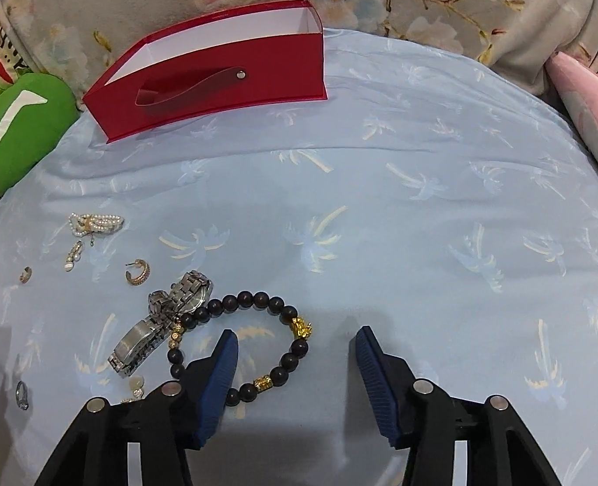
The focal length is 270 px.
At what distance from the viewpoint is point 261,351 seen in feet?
0.39

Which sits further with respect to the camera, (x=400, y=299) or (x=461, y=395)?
(x=400, y=299)

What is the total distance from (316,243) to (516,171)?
0.763 ft

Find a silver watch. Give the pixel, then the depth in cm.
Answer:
(160, 325), 12.4 cm

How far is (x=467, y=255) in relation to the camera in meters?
0.15

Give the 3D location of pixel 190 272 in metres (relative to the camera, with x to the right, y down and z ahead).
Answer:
(-0.062, 0.016, 0.144)

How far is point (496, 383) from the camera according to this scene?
9.6 cm

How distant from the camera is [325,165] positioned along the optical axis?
20.8cm

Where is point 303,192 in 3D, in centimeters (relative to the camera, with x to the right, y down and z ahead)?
(0.3, -3.6, 18.9)

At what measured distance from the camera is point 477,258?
0.14m

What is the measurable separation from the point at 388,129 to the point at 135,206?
247mm

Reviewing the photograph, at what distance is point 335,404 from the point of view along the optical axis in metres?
0.10

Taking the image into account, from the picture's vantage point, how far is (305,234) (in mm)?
164

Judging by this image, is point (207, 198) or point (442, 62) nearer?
point (207, 198)

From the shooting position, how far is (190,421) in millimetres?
61

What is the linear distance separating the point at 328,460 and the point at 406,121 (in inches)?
12.02

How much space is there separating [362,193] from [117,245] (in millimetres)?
184

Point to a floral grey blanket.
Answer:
(427,9)

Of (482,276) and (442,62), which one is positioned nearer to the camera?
(482,276)
